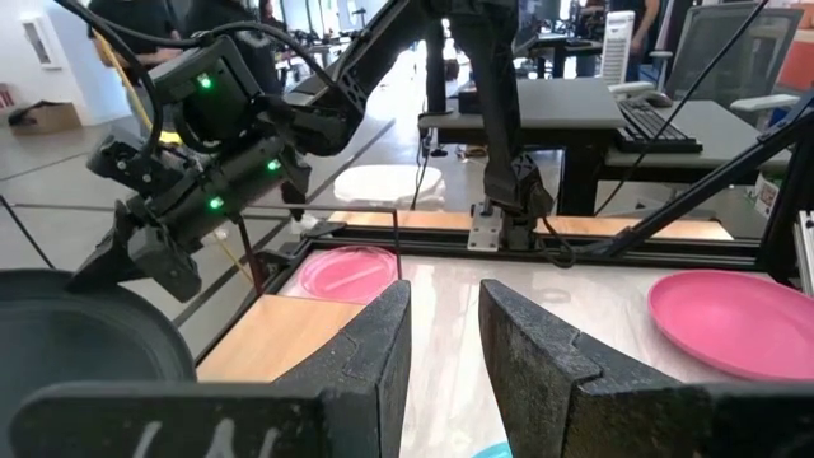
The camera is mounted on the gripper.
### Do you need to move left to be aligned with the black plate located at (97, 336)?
yes

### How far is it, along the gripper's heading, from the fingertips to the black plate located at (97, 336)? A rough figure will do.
19 cm

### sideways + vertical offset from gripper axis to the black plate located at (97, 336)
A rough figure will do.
27 cm left, 14 cm down

